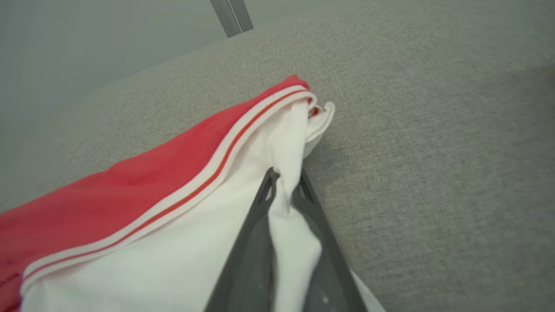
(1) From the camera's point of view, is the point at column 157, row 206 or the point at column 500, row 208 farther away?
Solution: point at column 157, row 206
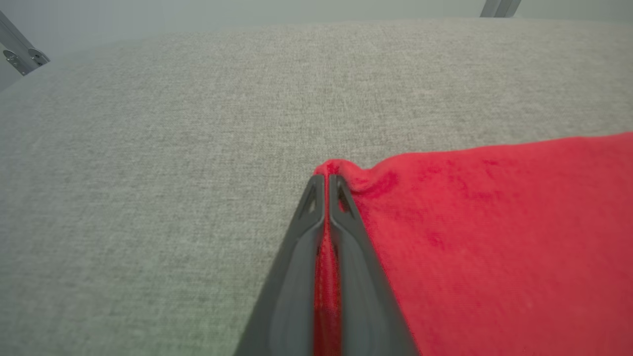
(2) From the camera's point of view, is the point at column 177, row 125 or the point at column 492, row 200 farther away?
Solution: point at column 177, row 125
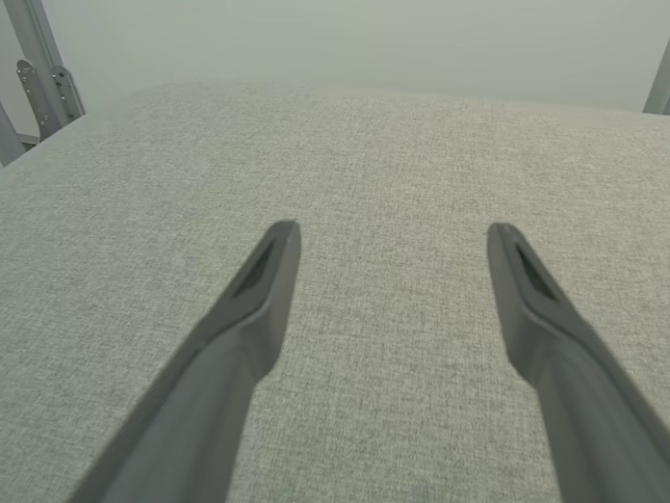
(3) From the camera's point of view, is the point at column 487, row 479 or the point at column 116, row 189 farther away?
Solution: point at column 116, row 189
